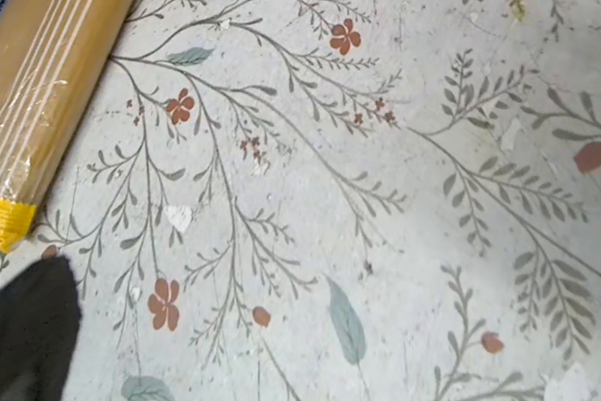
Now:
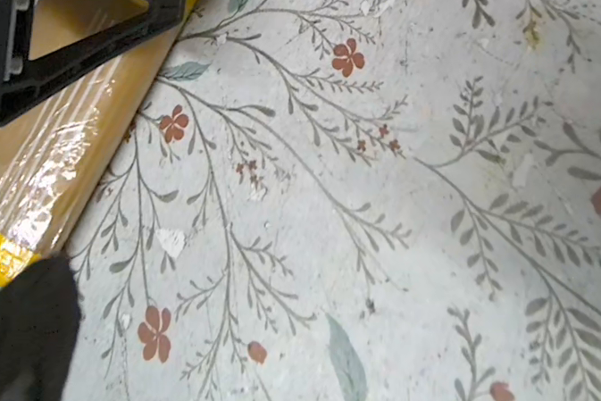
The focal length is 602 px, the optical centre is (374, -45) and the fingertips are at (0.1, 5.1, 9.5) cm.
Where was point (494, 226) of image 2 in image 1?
[484, 188]
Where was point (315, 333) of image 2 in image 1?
[316, 296]
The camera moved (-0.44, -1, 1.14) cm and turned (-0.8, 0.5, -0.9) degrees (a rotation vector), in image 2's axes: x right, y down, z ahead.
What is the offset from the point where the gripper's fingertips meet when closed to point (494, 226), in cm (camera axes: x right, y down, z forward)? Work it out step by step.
In image 1: (484, 188)
Lens distortion: small
Without the rotation = (484, 188) rotated by (0.8, -0.5, 0.9) degrees = (474, 180)
Parallax in y = 180 - 226 = -46 px
Pixels from centre = 180 - (-45) = 225 px
Depth = (focal length * move down - pixels from centre * move ahead) / parallax = (602 * (-1) - 225 * 1.14) / (-46) = (-602 - 256.5) / (-46) = -858.5 / (-46) = 18.7 cm
Right of the camera ≈ 3.7 cm
Down from the camera ≈ 7.9 cm
Offset = (right, down, depth) - fingertips = (3.7, 7.9, 18.7) - (0.1, 5.1, 9.5) = (3.6, 2.8, 9.2) cm
Between the fingers? no
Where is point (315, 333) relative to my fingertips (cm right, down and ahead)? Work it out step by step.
In image 1: (316, 296)
Lens distortion: small
Without the rotation = (316, 296) rotated by (0.8, -0.5, 0.9) degrees = (306, 284)
Parallax in y = 284 - 333 = -49 px
Pixels from centre = 284 - (-45) = 329 px
Depth = (focal length * move down - pixels from centre * move ahead) / parallax = (602 * (-1) - 329 * 1.14) / (-49) = (-602 - 375.06) / (-49) = -977.06 / (-49) = 19.9 cm
Right of the camera ≈ -2.0 cm
Down from the camera ≈ 11.7 cm
Offset = (right, down, depth) - fingertips = (-2.0, 11.7, 19.9) - (0.1, 5.1, 9.5) = (-2.1, 6.6, 10.4) cm
Between the fingers? no
